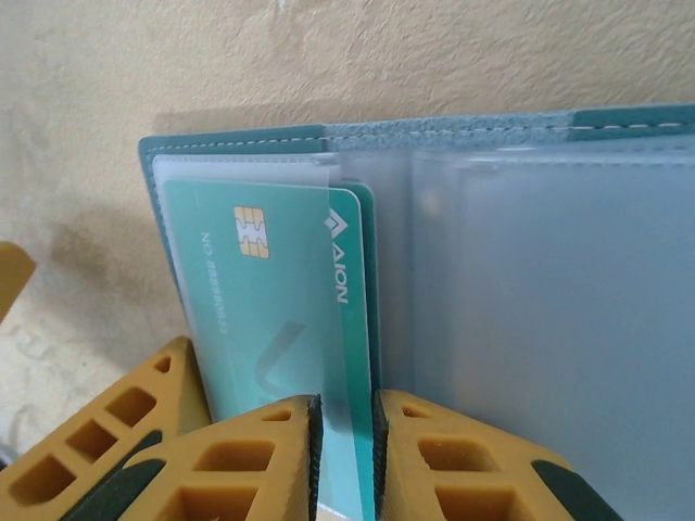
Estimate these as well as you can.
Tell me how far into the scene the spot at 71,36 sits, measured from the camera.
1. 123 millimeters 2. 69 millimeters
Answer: 1
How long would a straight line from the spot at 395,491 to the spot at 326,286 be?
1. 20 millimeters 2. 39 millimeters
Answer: 2
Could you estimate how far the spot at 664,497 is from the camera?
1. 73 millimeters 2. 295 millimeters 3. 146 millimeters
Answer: 1
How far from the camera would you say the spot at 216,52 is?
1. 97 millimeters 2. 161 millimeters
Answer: 1
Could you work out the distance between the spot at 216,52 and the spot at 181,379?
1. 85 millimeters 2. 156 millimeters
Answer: 1
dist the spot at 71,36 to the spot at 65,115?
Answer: 26 millimeters
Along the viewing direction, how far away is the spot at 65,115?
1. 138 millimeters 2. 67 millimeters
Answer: 1
